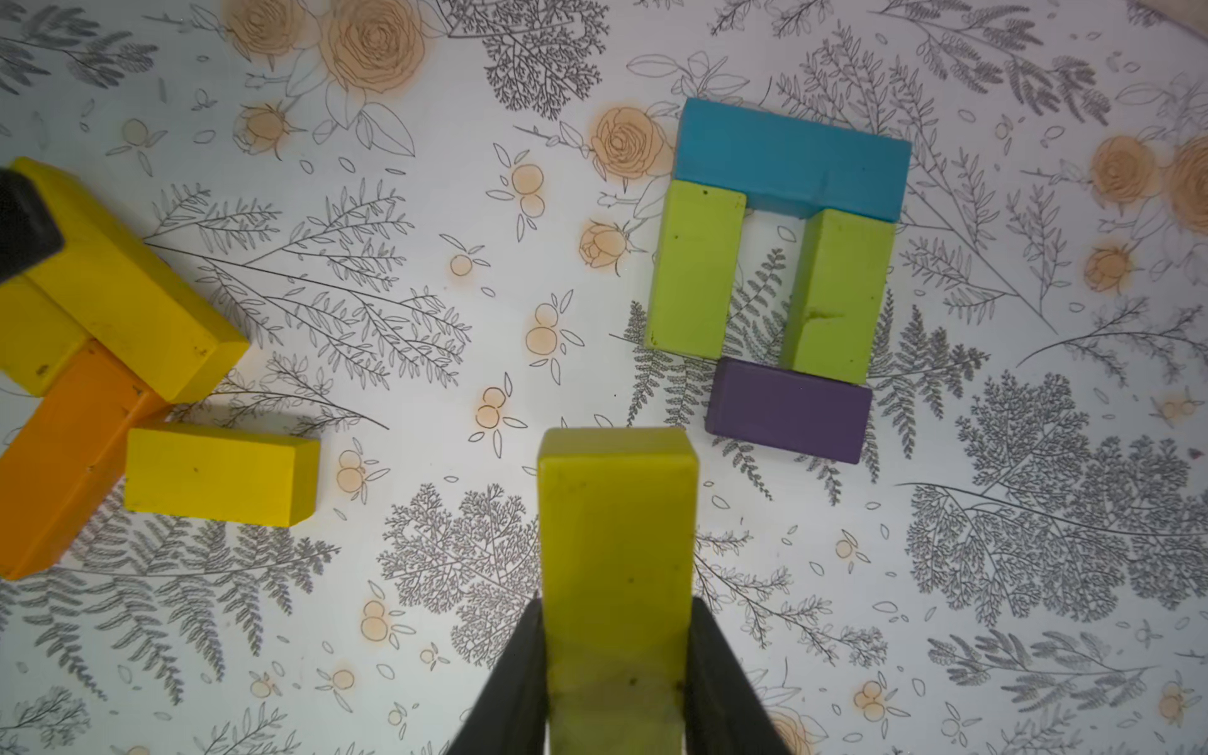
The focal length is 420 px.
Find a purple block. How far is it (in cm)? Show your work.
Location: (788, 411)
Endpoints: (711, 393), (866, 427)
Apparent size = √((866 - 711)² + (427 - 393)²) = 159 px
Actual size ≈ 6.3 cm
Depth = focal length · actual size / apparent size = 420 · 6.3 / 159 = 16.6 cm
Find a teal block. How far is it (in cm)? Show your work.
Location: (790, 166)
Endpoints: (678, 143), (904, 190)
Apparent size = √((904 - 678)² + (190 - 143)²) = 231 px
Actual size ≈ 8.9 cm
Depth = focal length · actual size / apparent size = 420 · 8.9 / 231 = 16.2 cm
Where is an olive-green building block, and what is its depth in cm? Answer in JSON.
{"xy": [617, 522], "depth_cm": 7.7}
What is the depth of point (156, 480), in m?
0.155
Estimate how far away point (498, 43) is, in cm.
16.8
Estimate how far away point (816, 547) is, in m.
0.184
